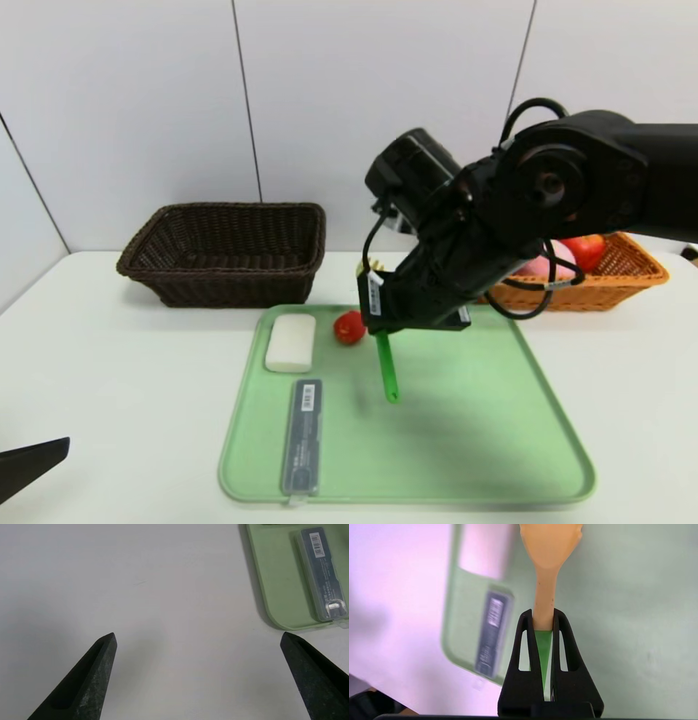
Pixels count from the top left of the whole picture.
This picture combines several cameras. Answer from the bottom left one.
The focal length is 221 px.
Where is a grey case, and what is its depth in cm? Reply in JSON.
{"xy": [322, 575], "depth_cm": 28.0}
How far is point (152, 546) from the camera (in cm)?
28.9
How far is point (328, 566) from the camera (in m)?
0.282
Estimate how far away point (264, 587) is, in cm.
27.8
